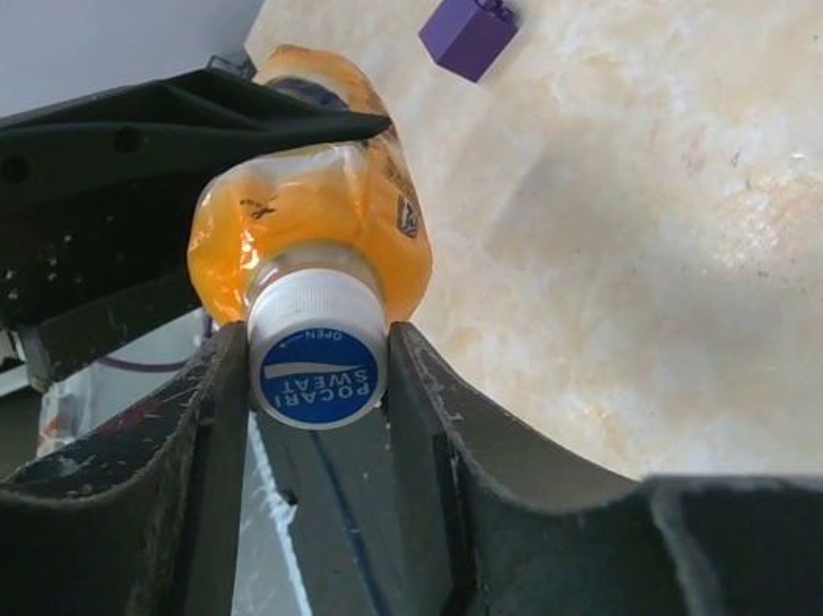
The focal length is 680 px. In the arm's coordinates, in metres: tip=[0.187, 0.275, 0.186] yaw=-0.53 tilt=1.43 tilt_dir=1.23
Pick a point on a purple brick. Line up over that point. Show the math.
Purple brick: at (469, 29)
Where the gripper would land: (719, 431)
Offset right in the picture ~ -0.063 m
Offset up in the picture ~ 0.219 m
Picture right, in the arm's axes = (cos(yaw), sin(yaw)) = (cos(-0.53), sin(-0.53)) = (0.863, -0.506)
Picture up, in the arm's axes = (-sin(yaw), cos(yaw)) = (0.506, 0.863)
Move = offset right * picture right + offset up * picture up = -0.063 * (0.863, -0.506) + 0.219 * (0.506, 0.863) = (0.056, 0.221) m
Target = tip + move = (0.187, 0.275) + (0.056, 0.221) = (0.243, 0.496) m
Distance to move = sqrt(0.056**2 + 0.221**2) = 0.228 m
Already lined up (within 0.02 m)? 0.228 >= 0.02, so no
